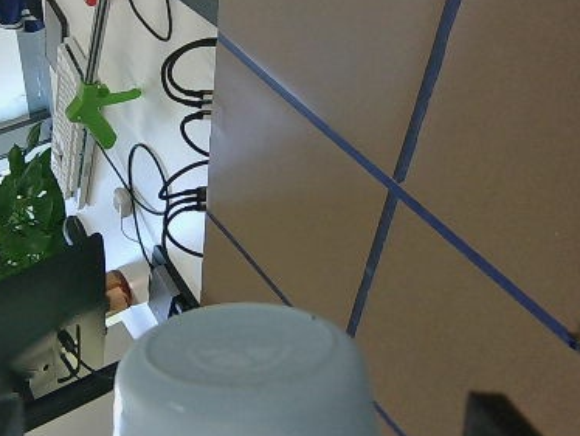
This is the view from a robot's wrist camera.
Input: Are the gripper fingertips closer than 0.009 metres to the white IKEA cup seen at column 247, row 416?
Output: No.
